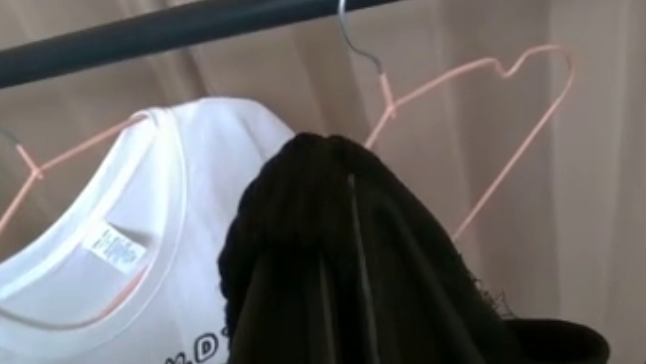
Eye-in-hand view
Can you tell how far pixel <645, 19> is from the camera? The depth of pixel <645, 19> is 736 mm.
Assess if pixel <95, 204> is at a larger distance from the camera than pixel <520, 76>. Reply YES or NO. NO
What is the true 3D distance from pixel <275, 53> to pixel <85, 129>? distance from pixel <275, 53> to pixel <85, 129> is roughly 303 mm
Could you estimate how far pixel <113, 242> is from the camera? Along the camera's viewing axis, pixel <113, 242> is 483 mm out.
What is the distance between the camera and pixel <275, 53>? Pixel <275, 53> sits 787 mm from the camera.
